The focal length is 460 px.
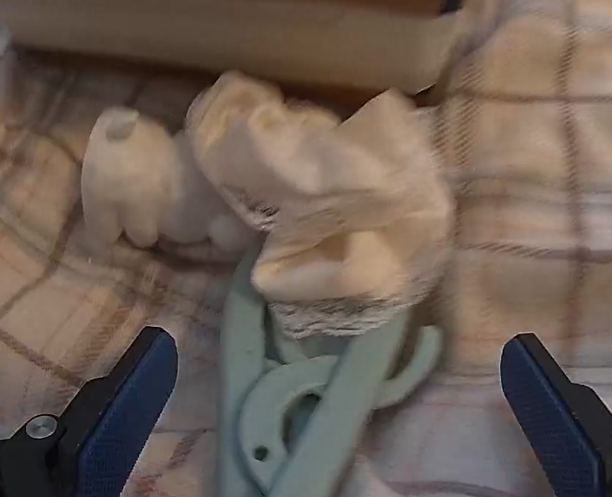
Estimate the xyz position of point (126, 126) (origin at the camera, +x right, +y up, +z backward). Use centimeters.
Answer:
(-6.3, 4.1, -14.6)

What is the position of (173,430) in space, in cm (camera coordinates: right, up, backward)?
(-4.4, -6.0, -13.7)

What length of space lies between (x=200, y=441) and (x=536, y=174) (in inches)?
5.87

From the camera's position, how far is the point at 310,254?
0.126m

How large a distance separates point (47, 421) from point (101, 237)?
101mm

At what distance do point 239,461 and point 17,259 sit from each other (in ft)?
0.436

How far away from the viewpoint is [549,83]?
0.536 ft

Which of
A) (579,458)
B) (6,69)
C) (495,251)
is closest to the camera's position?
(579,458)

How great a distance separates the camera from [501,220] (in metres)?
0.148

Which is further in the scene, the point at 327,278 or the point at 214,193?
the point at 214,193

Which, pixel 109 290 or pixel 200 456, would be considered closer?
pixel 200 456

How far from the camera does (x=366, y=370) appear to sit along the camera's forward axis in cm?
12.1

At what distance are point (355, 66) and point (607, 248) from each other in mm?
107

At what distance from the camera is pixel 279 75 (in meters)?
0.168

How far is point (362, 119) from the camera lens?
12.9 cm

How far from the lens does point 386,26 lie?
5.08 inches

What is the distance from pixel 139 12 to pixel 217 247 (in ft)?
0.306

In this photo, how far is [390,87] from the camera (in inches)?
6.27

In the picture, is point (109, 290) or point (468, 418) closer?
point (468, 418)

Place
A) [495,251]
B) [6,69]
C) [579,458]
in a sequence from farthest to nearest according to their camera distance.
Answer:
[6,69], [495,251], [579,458]

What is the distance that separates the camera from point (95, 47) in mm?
176

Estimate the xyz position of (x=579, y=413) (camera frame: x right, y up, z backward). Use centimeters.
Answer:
(5.1, -3.3, -7.2)

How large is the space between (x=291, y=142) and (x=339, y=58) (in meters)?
0.049
